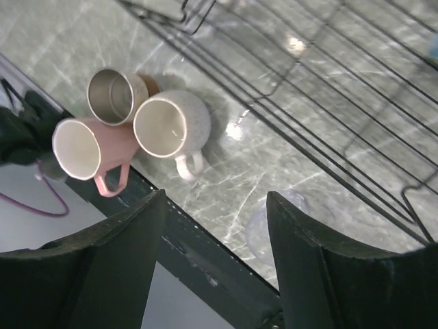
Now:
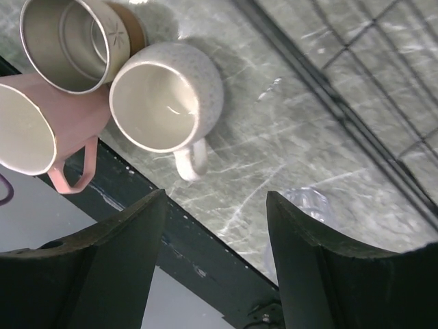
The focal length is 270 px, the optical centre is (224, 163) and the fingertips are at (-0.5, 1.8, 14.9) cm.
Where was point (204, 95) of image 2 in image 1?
[189, 116]
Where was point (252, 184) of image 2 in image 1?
[243, 192]
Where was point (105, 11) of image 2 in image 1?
[134, 78]
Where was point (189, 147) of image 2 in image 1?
[186, 154]
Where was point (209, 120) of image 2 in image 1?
[196, 133]
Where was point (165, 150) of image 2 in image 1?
[168, 155]
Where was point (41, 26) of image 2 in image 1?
[98, 90]
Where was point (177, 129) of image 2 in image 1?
[177, 142]
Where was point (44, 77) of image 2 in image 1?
[97, 118]
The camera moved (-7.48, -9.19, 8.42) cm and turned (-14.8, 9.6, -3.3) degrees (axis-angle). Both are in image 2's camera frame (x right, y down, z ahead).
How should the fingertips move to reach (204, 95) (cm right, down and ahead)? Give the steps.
Match in image 1: (189, 116)
Lens distortion: small
Corrected for the turn = (189, 116) rotated by (14.8, -9.6, 3.3) degrees = (141, 32)
Shift in x = 141 - 204 = -63 px
Pixels from centre = 141 - 224 = -83 px
Depth = (focal length * move right - pixels from centre * move ahead) / shift = (270 * (-7.48) - (-83) * 8.42) / (-63) = (-2019.6 - (-698.86)) / (-63) = -1320.74 / (-63) = 21.0 cm
Right of the camera = (x - centre x) * depth / focal length = (204 - 224) * 21.0 / 270 = -1.6 cm
Down from the camera = (y - centre y) * depth / focal length = (95 - 163) * 21.0 / 270 = -5.3 cm
From the fingertips = (right, down, depth) - fingertips = (-1.6, -5.3, 21.0) - (-0.5, 1.8, 14.9) = (-1.1, -7.1, 6.1) cm
Would closing now pinch that exact spot? no
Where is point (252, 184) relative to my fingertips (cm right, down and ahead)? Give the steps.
Match in image 1: (243, 192)
Lens distortion: small
Corrected for the turn = (243, 192) rotated by (14.8, -9.6, 3.3) degrees = (198, 121)
Shift in y = 121 - 184 = -63 px
Pixels from centre = 121 - 163 = -42 px
Depth = (focal length * move down - pixels from centre * move ahead) / shift = (270 * (-9.19) - (-42) * 8.42) / (-63) = (-2481.3 - (-353.64)) / (-63) = -2127.66 / (-63) = 33.8 cm
Right of the camera = (x - centre x) * depth / focal length = (252 - 224) * 33.8 / 270 = 3.5 cm
Down from the camera = (y - centre y) * depth / focal length = (184 - 163) * 33.8 / 270 = 2.6 cm
From the fingertips = (right, down, depth) - fingertips = (3.5, 2.6, 33.8) - (-0.5, 1.8, 14.9) = (4.0, 0.8, 18.9) cm
Would closing now pinch that exact spot? no
